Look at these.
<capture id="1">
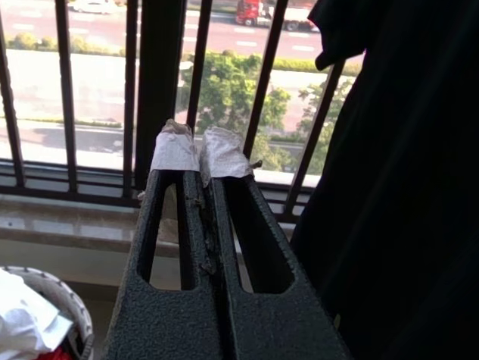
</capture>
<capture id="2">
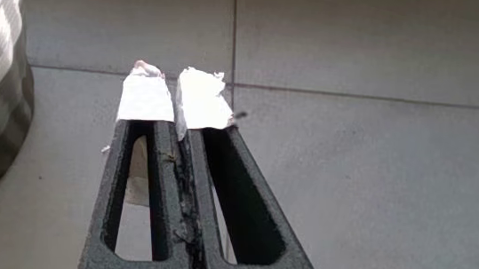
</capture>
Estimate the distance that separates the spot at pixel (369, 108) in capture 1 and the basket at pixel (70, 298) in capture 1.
67.1 centimetres

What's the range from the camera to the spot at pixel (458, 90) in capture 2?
80.7 centimetres

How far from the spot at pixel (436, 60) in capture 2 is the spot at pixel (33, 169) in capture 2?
53.1 centimetres

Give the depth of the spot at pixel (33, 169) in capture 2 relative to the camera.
67.0 centimetres

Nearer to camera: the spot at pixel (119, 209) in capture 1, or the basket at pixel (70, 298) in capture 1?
the basket at pixel (70, 298) in capture 1

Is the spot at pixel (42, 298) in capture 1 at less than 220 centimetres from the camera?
yes

